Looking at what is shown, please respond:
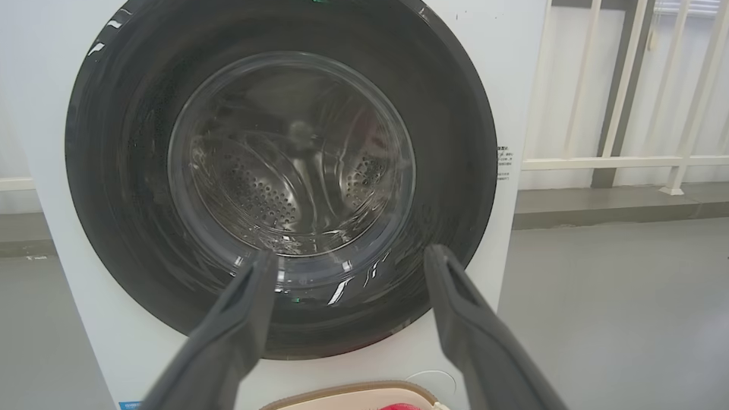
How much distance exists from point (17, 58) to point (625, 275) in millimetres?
1418

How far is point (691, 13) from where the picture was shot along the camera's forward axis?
1398 mm

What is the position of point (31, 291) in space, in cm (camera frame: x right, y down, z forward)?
(-96.8, 25.2, 104.6)

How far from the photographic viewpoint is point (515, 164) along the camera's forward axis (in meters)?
0.489

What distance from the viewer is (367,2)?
0.362 m

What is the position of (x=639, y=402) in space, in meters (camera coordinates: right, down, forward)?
(0.522, 0.376, 0.696)

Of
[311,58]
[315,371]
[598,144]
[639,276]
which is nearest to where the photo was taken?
[311,58]

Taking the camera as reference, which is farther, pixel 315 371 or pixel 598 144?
pixel 598 144

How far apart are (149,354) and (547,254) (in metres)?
1.179

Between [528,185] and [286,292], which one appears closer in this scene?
[286,292]

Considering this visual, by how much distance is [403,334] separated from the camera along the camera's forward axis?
1.855 feet

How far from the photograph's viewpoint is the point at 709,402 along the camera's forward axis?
2.246 ft

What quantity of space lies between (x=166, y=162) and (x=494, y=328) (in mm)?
448

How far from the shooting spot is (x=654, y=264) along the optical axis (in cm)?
115.8

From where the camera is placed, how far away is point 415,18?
0.369 metres

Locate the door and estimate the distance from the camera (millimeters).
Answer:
[128, 178], 409 millimeters

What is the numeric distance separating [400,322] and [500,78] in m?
0.338

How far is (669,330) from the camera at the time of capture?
882 mm
